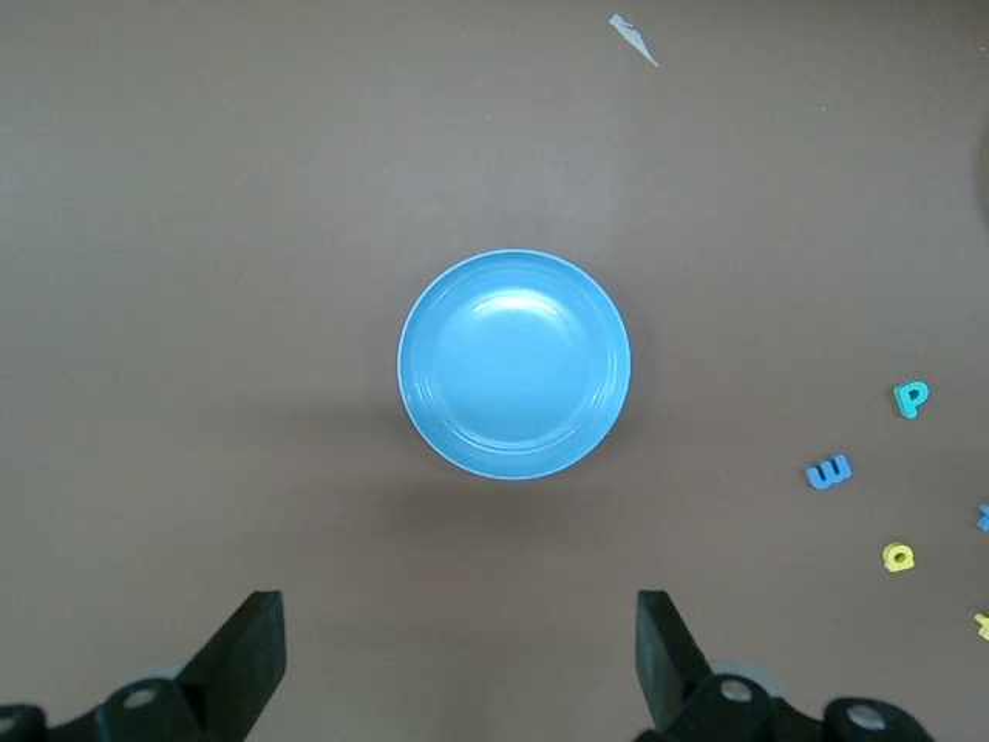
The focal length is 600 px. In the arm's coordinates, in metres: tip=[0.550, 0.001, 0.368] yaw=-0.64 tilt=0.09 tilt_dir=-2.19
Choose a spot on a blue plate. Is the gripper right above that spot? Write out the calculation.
Blue plate: at (515, 364)
Going straight down, the gripper lands at: (486, 376)
Error right in the picture: about 0.026 m
Error up in the picture: about 0.011 m
Picture right, in the arm's axes = (cos(yaw), sin(yaw)) = (cos(-0.64), sin(-0.64)) = (0.802, -0.597)
Picture up, in the arm's axes = (-sin(yaw), cos(yaw)) = (0.597, 0.802)
Move = error right * picture right + error up * picture up = 0.026 * (0.802, -0.597) + 0.011 * (0.597, 0.802) = (0.027, -0.007) m
Goal = tip + move = (0.550, 0.001) + (0.027, -0.007) = (0.577, -0.006) m
Distance to move = sqrt(0.027^2 + (-0.007)^2) = 0.028 m
Lined up (within 0.02 m)? 0.028 >= 0.02, so no
